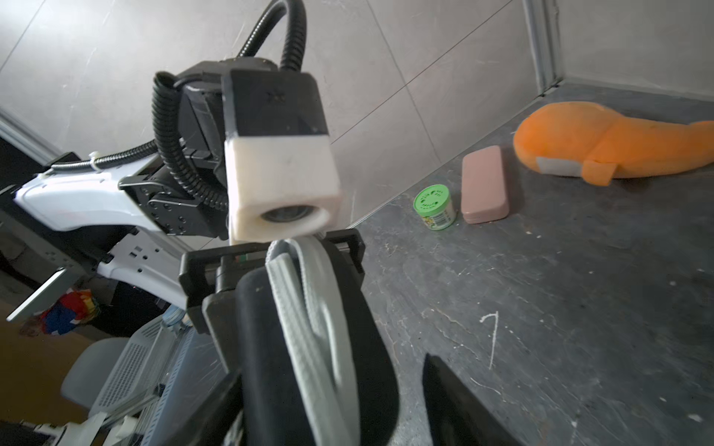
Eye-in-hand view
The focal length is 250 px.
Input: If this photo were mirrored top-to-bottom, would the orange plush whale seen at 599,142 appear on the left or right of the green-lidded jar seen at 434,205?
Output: right
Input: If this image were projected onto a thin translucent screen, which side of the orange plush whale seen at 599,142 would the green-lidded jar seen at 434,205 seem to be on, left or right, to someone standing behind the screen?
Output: right
